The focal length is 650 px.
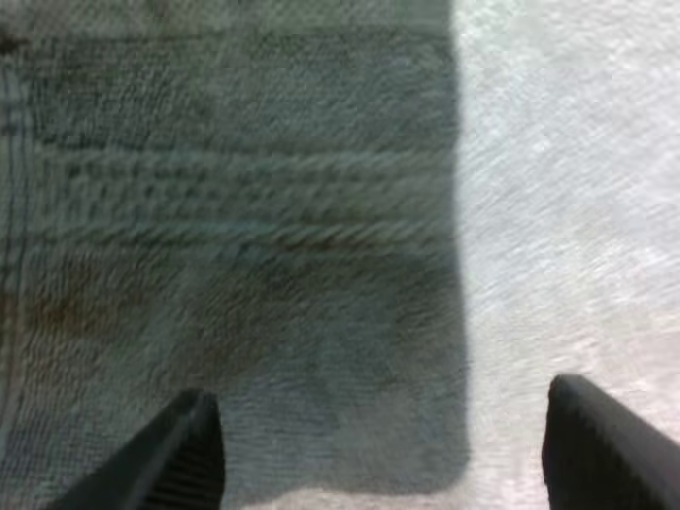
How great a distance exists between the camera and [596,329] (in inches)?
8.35

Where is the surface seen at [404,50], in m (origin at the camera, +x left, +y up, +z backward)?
(-0.014, 0.060, -0.181)

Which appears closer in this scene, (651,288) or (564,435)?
(564,435)

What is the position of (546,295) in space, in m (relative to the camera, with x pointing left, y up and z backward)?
(-0.062, -0.009, -0.209)

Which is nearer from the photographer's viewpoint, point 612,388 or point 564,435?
point 564,435

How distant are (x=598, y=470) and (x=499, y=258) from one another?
4.93 inches

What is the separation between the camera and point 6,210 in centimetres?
17.8

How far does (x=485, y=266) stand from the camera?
0.677 ft

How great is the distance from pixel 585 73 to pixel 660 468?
15.3 centimetres

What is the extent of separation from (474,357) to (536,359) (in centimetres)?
2.0

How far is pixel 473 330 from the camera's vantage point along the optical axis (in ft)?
0.69

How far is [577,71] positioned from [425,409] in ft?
0.38

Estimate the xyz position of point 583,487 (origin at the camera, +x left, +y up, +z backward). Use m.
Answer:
(-0.032, -0.031, -0.091)

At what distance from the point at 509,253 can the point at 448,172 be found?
37mm

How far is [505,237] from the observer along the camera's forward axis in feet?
0.67

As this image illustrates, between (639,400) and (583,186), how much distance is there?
0.243 ft

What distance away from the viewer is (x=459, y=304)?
0.647 feet

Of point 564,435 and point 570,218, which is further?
point 570,218

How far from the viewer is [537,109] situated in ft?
0.66

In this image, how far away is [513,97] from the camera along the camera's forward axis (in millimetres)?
199

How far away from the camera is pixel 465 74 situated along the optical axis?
0.20m
